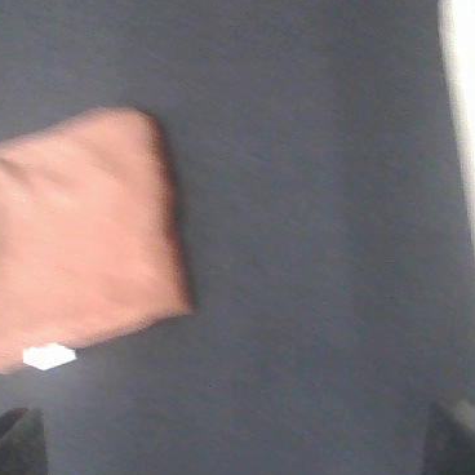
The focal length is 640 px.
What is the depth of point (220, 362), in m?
0.444
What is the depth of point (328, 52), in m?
0.459
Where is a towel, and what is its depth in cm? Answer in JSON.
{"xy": [63, 234], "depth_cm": 46.7}
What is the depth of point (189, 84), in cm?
48.1
